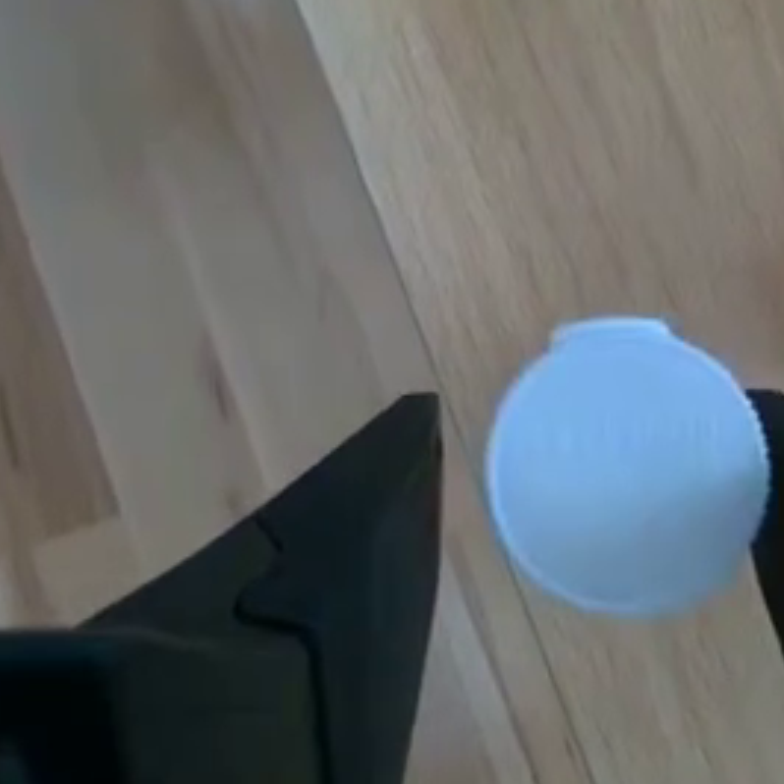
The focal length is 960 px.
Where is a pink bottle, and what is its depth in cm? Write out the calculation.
Pixel: (629, 467)
Edge pixels: (507, 390), (745, 554)
Apparent size = sqrt((745 - 507)**2 + (554 - 390)**2) = 289 px
Actual size ~ 2.6 cm
Distance from the camera = focal length * actual size / apparent size = 960 * 2.6 / 289 = 8.6 cm
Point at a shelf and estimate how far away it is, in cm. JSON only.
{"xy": [735, 119], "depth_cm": 15.6}
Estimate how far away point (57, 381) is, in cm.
29.4
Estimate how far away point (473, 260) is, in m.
0.150
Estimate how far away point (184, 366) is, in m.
0.295
